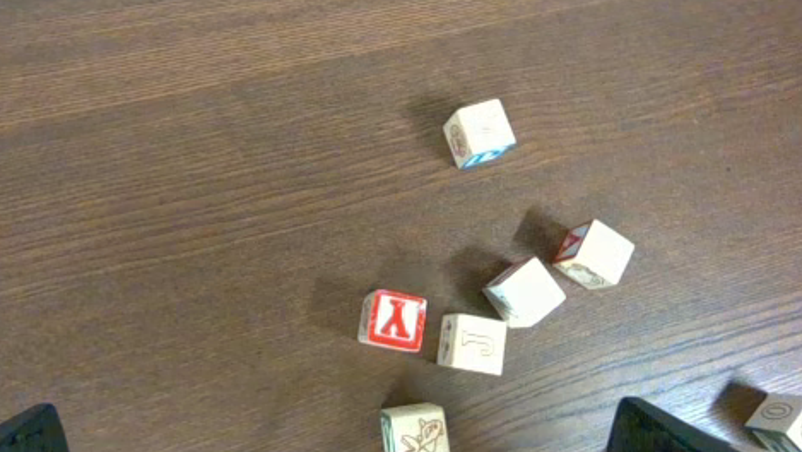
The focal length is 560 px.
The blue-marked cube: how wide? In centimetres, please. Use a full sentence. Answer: For the blue-marked cube, the width is 3.9 cm.
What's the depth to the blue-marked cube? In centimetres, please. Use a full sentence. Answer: The camera depth at the blue-marked cube is 34.3 cm.
